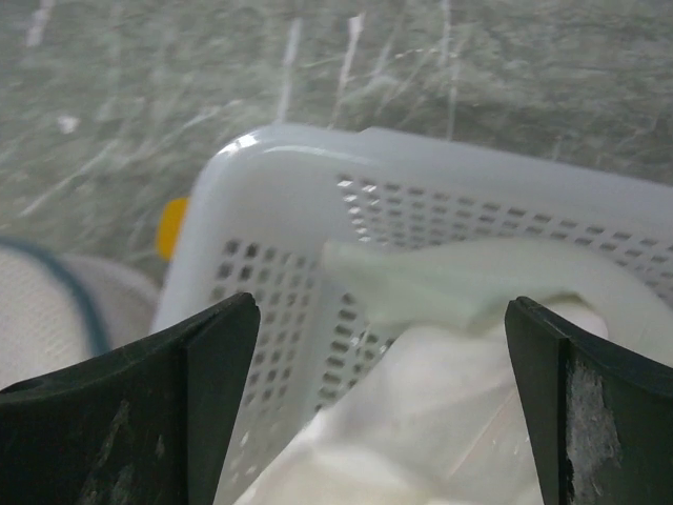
To get my fingers lined up with the white basket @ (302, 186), which way and how far do I move sideways, in cm?
Probably 3.6 cm to the left.
Camera-to-white basket range, in cm?
About 19.5 cm from the camera.
